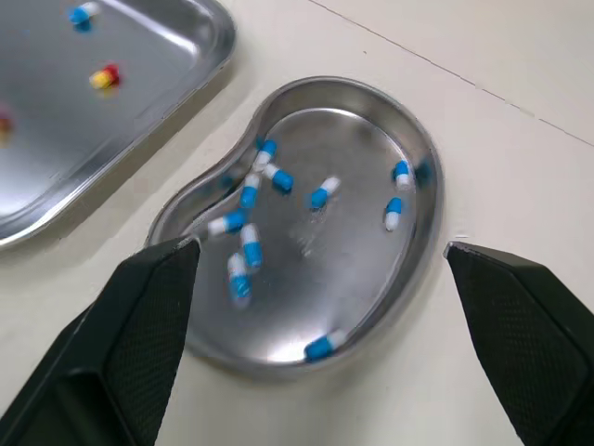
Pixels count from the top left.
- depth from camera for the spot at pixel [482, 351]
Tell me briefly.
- Maybe 3.3 in.
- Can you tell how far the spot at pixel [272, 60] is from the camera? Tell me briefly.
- Roughly 10.3 in from the viewpoint.
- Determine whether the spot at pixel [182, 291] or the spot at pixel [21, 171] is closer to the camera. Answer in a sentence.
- The closer one is the spot at pixel [182, 291].
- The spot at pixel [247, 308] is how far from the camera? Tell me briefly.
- Close to 6.8 in.
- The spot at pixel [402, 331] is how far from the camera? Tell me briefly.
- Depth: 7.1 in.
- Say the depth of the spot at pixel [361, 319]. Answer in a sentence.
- Its depth is about 6.8 in.
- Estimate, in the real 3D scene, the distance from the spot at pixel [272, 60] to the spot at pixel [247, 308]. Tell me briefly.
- About 7.1 in, straight-line.
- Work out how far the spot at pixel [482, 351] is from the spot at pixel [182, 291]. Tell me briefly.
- Approximately 2.8 in.
